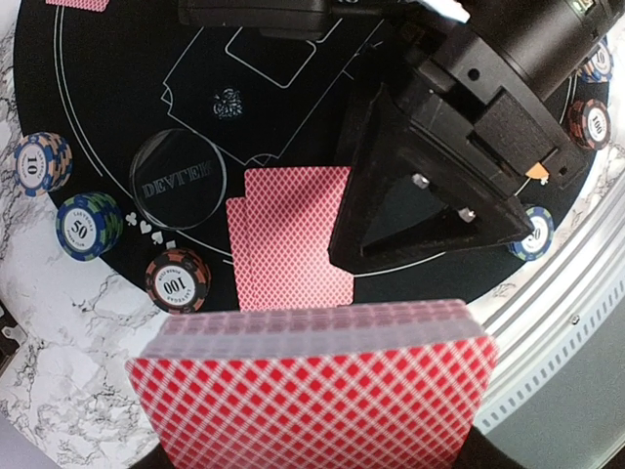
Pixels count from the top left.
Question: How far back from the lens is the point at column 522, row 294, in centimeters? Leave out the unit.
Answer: 23.1

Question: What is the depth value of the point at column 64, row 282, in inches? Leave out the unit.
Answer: 7.7

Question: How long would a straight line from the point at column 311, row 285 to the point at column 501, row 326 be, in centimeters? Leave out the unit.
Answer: 16.3

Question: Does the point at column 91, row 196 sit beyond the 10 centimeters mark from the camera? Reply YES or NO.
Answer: YES

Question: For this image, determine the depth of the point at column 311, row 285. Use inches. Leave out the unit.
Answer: 8.1

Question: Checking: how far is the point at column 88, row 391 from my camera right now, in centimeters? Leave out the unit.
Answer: 22.2

